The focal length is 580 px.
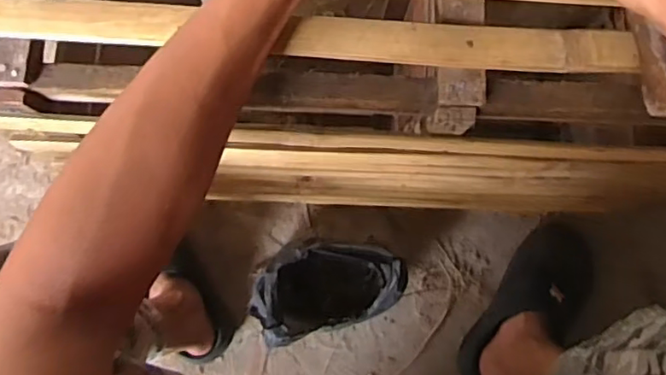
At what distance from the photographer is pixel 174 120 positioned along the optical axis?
30.8cm

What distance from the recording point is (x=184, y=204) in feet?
1.076

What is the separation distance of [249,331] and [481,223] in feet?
1.327

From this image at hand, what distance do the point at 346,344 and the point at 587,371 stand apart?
35.8 centimetres

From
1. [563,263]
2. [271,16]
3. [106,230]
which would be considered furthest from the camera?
[563,263]

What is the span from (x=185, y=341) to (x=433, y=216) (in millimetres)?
417

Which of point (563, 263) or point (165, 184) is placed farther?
point (563, 263)

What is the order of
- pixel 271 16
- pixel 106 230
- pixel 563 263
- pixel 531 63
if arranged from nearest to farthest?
pixel 106 230 < pixel 271 16 < pixel 531 63 < pixel 563 263

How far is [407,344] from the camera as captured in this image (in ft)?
3.032

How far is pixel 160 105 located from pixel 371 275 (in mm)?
659

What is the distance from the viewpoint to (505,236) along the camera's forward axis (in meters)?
0.956

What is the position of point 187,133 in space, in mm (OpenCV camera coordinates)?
(-79, -30, 313)

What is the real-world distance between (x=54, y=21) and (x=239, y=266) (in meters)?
0.599

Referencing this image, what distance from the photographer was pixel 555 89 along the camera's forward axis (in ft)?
1.302

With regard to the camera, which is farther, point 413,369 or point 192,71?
point 413,369

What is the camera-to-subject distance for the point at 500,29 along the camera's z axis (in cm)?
37.9

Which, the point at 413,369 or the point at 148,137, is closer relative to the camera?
the point at 148,137

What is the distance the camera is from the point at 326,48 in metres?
0.376

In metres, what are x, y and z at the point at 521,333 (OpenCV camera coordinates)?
(0.263, 0.201, 0.840)

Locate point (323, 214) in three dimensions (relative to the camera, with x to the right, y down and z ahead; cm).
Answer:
(-1.7, 4.2, 97.7)

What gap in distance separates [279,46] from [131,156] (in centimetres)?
13.3

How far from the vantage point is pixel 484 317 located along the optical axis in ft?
2.976

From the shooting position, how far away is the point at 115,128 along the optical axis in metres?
0.304
